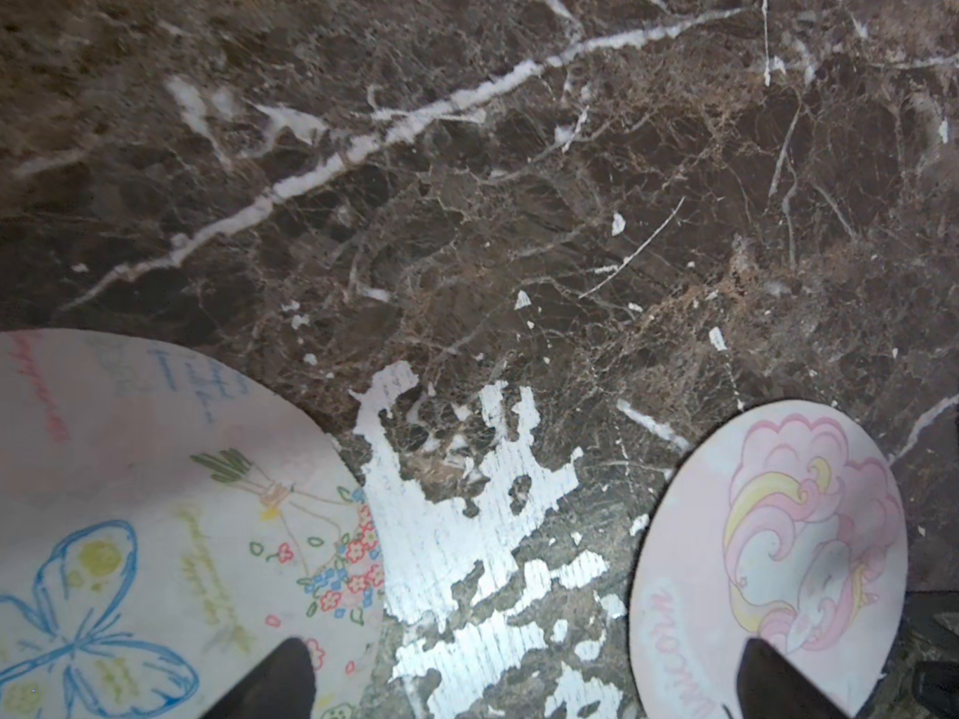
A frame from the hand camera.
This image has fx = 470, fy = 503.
left or right of the gripper, the round unicorn coaster at [773, 555]? right
In the approach direction, what's the distance between the fingertips and the round unicorn coaster at [773, 555], in cm? Digits only. 11.2
